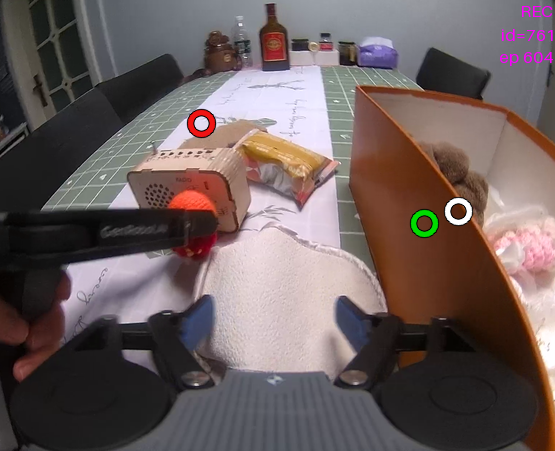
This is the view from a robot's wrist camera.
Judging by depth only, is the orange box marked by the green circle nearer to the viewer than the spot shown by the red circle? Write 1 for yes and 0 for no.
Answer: 1
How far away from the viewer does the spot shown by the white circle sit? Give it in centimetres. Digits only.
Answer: 9.6
